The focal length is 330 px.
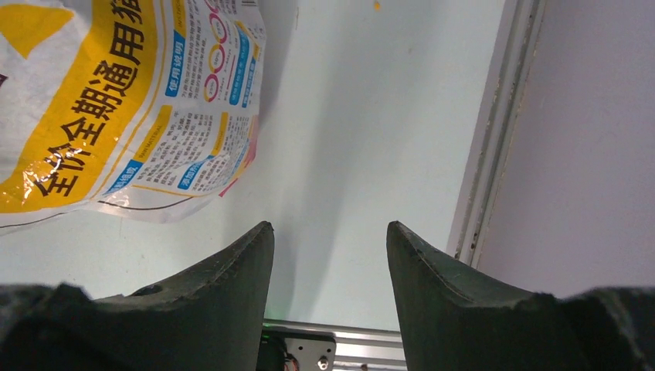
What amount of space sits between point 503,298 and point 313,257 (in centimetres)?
39.5

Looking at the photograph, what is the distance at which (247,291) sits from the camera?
0.335ft

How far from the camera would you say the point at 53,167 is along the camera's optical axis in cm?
16.3

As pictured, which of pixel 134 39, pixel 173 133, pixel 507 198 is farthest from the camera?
pixel 507 198

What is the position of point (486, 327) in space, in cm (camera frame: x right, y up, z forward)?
(2.5, -2.2, 5.2)

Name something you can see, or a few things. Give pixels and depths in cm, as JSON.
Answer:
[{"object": "frame rail", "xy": [494, 131], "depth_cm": 45.4}]

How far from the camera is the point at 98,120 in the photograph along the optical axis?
161 millimetres

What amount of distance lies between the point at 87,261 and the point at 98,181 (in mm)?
312

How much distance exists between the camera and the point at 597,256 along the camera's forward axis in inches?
12.91

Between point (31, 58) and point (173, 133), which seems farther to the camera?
point (173, 133)

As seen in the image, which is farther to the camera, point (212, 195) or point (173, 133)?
point (212, 195)

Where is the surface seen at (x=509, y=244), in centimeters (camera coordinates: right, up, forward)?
(24.6, -8.1, 45.3)

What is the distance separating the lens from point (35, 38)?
11.8cm

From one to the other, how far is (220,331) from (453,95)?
0.415 meters

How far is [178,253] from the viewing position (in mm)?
429

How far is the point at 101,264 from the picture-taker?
423mm

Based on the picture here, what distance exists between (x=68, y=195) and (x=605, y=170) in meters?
0.446

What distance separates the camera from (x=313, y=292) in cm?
45.7
